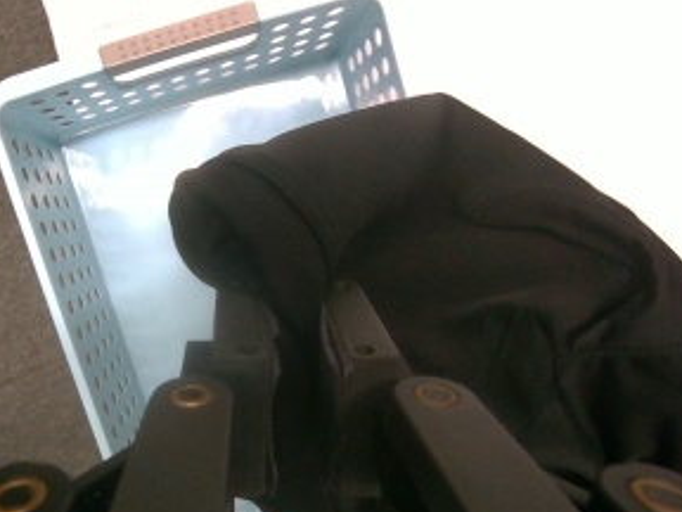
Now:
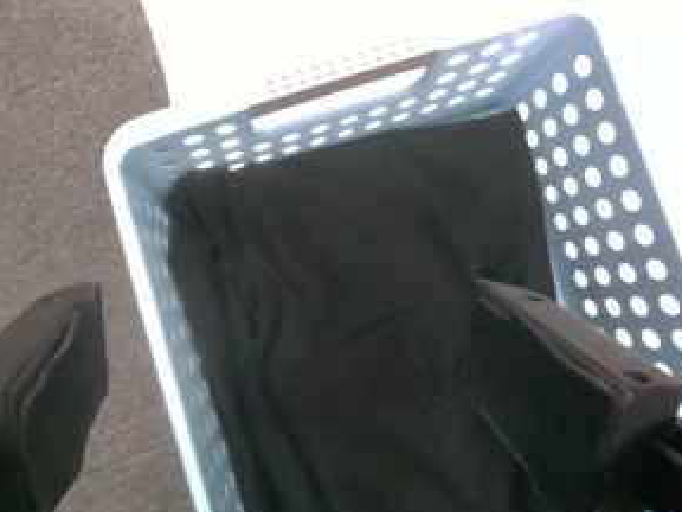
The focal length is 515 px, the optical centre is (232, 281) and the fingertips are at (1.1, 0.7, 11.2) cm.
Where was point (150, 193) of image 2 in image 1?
[36, 136]
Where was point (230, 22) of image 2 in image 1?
out of view
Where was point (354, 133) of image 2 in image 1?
[212, 80]
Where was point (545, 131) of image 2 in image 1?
[364, 84]
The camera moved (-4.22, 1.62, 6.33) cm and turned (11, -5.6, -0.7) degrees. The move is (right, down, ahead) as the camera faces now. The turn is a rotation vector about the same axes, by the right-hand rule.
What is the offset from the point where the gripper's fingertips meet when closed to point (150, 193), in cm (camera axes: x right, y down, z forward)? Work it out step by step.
In image 1: (36, 136)
Lens distortion: small
Without the rotation = (36, 136) rotated by (-11, 5.6, 0.7) degrees = (98, 239)
Parallax in x = 98 - 150 = -52 px
Pixels from centre = 98 - 232 = -134 px
Depth = (focal length · move right - pixels from centre · move ahead) / parallax = (515 · (-4.22) - (-134) · 6.33) / (-52) = (-2173.3 - (-848.22)) / (-52) = -1325.08 / (-52) = 25.5 cm
Right of the camera = (x - centre x) · depth / focal length = (150 - 232) · 25.5 / 515 = -4.1 cm
Down from the camera = (y - centre y) · depth / focal length = (193 - 281) · 25.5 / 515 = -4.4 cm
Offset = (right, down, depth) - fingertips = (-4.1, -4.4, 25.5) - (1.1, 0.7, 11.2) = (-5.2, -5.1, 14.3) cm
Between the fingers? no
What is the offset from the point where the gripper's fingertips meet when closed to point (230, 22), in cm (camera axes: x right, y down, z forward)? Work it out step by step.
In image 1: out of view, so can't triangulate
Depth ≈ 29.3 cm
Right of the camera = (x - centre x) · depth / focal length = (230 - 232) · 29.3 / 515 = -0.1 cm
Down from the camera = (y - centre y) · depth / focal length = (22 - 281) · 29.3 / 515 = -14.7 cm
Offset = (right, down, depth) - fingertips = (-0.1, -14.7, 29.3) - (1.1, 0.7, 11.2) = (-1.2, -15.4, 18.1) cm
Between the fingers? no
